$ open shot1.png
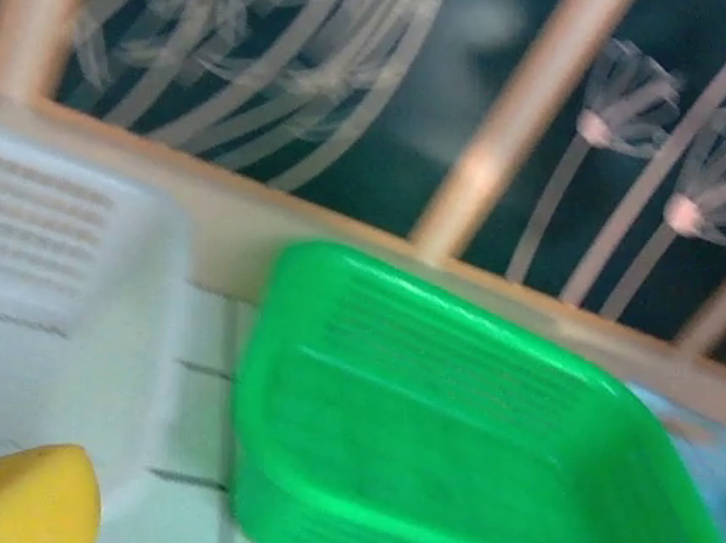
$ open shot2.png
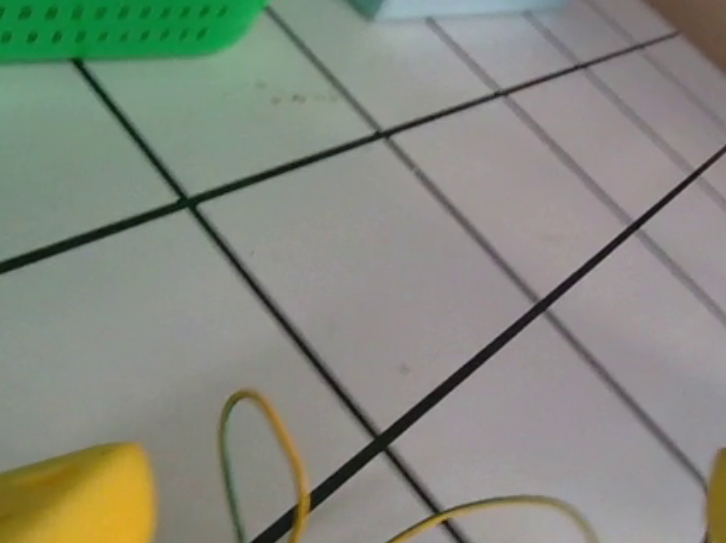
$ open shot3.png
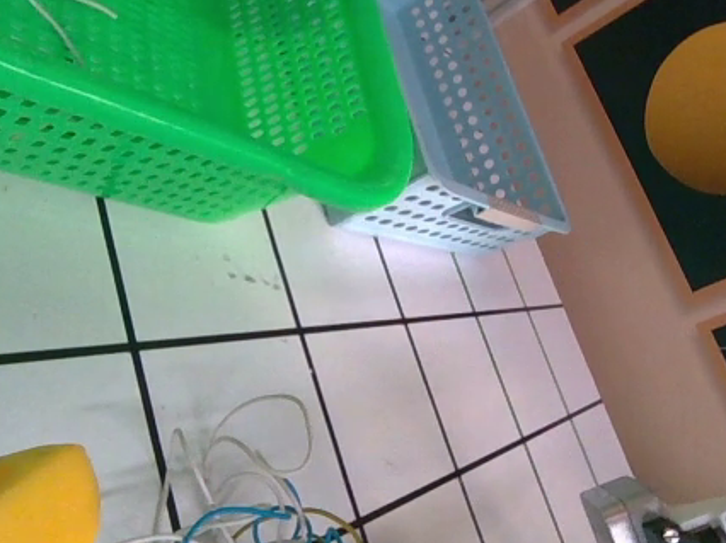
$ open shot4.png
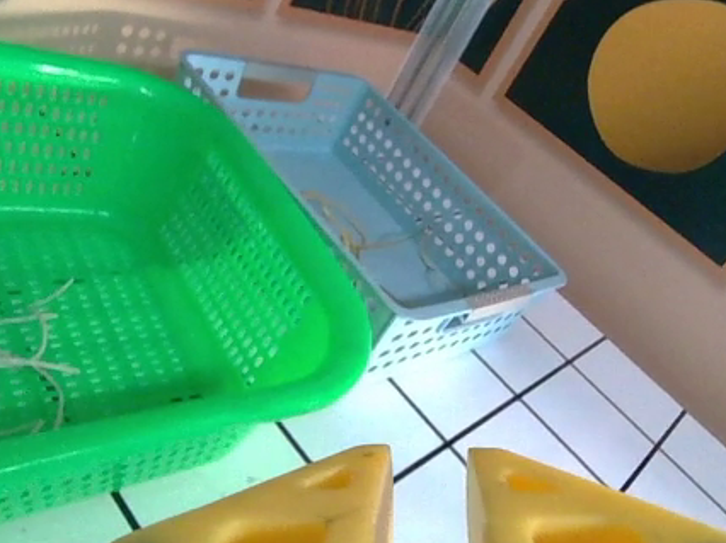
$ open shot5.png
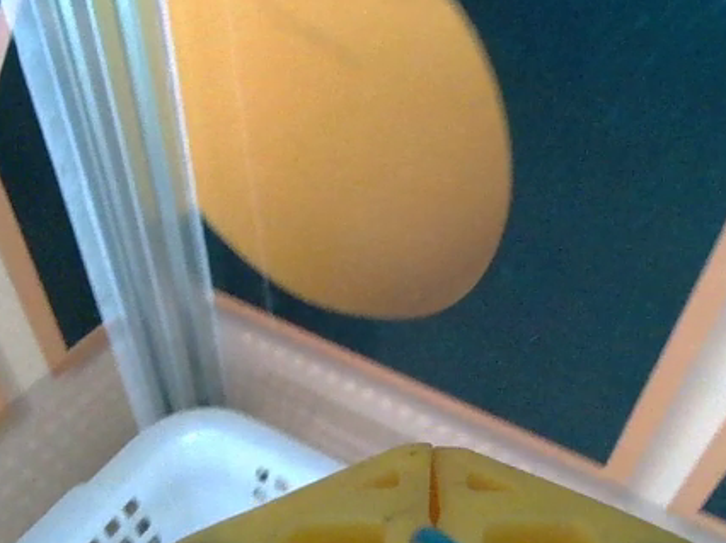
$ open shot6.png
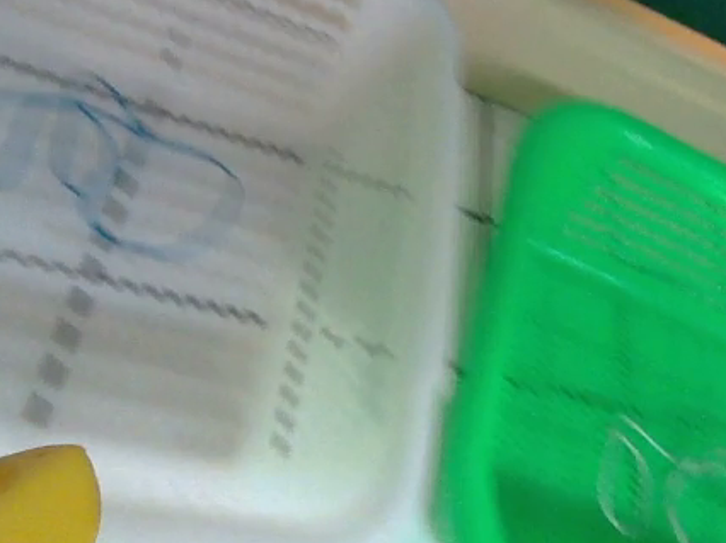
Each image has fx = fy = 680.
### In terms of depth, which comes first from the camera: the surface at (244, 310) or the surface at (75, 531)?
the surface at (75, 531)

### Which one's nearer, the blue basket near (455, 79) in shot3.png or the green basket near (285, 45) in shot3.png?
the green basket

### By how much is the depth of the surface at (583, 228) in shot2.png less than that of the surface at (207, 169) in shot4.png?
109 millimetres

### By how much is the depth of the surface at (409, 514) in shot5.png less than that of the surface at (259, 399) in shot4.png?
197 millimetres

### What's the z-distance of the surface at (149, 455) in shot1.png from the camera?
303 millimetres

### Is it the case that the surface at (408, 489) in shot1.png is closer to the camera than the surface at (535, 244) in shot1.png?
yep

